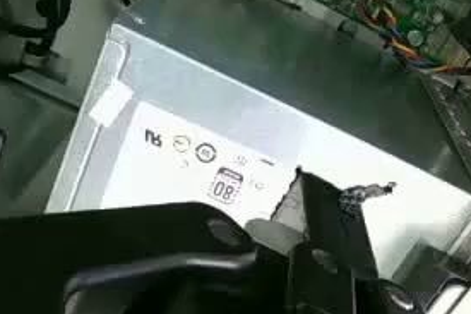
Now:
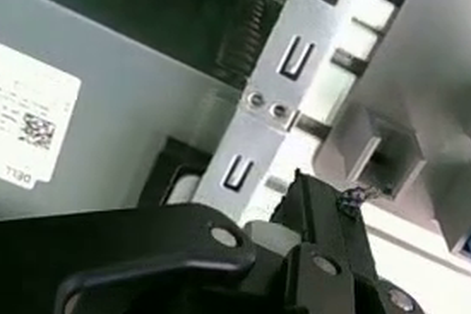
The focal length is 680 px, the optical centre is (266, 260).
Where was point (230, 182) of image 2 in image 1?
out of view
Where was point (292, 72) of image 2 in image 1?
out of view
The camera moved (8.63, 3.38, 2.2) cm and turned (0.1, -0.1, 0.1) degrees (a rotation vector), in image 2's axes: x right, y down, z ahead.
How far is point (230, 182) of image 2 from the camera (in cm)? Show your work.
Match in image 1: out of view, so can't triangulate
Depth ≈ 20.1 cm
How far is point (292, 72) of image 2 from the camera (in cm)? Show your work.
Match in image 1: out of view, so can't triangulate
Depth ≈ 18.2 cm
